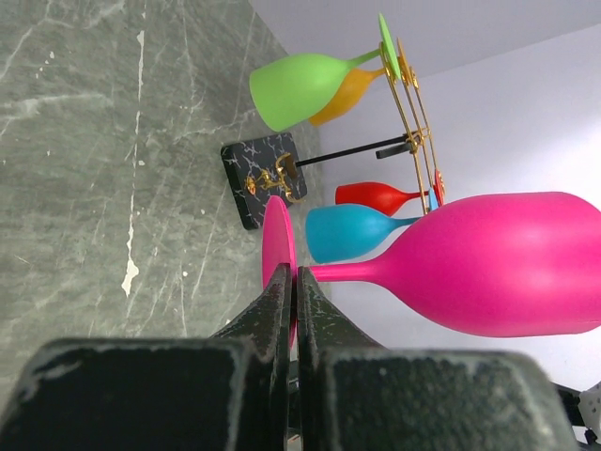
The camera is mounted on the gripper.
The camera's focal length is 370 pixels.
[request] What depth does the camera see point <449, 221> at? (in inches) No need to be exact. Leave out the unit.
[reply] 7
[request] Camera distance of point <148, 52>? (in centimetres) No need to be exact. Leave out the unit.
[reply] 46
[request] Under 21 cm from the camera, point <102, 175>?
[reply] No
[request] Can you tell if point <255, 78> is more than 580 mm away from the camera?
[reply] No
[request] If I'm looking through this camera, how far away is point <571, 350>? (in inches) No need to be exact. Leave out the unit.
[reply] 28
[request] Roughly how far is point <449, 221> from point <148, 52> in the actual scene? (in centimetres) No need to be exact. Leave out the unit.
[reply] 44
